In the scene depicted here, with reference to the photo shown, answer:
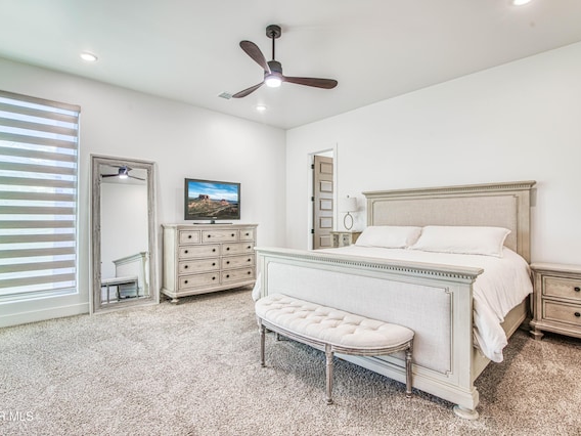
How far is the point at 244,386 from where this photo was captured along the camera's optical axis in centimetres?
211

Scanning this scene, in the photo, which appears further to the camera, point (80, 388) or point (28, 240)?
point (28, 240)

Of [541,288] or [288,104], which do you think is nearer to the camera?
[541,288]

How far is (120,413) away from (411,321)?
6.25 feet

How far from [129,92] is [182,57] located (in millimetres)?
1315

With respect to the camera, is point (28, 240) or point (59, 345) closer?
point (59, 345)

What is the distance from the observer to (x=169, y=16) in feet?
8.76

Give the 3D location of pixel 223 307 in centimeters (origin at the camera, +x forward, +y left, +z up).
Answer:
(401, 89, -119)

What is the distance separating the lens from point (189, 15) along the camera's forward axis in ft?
8.72

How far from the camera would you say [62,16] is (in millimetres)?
2656

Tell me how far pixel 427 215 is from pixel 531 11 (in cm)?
227

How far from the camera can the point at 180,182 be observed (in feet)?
15.4

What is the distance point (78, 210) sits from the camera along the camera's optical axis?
3773 mm

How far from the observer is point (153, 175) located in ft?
14.4

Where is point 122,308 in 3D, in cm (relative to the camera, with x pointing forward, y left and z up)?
(396, 221, -119)

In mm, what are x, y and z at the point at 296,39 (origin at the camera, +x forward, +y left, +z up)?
(3002, -56, 1779)

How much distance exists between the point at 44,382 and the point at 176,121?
11.9ft

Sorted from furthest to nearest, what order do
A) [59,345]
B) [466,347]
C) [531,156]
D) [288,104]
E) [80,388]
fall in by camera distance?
[288,104], [531,156], [59,345], [80,388], [466,347]

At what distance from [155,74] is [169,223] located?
2.03 m

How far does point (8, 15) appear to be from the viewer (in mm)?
2642

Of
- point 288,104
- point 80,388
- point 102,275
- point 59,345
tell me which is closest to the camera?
point 80,388

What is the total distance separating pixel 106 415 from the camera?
1.81 m

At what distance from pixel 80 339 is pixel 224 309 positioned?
154 cm
